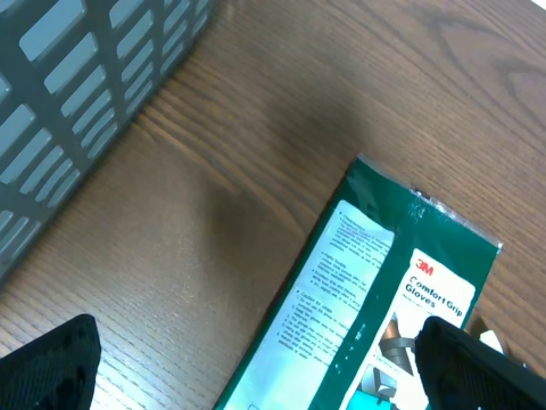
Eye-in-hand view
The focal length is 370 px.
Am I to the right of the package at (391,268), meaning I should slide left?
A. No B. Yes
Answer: A.
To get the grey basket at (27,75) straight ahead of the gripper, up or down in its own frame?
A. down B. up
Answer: B.
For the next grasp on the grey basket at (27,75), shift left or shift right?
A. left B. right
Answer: A.
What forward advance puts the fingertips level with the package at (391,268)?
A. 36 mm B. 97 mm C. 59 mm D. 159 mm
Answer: D.
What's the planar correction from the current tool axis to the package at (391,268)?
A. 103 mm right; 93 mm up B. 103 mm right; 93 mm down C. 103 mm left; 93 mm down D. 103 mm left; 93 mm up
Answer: B.
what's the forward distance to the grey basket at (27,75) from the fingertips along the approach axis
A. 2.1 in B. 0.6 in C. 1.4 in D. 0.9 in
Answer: A.
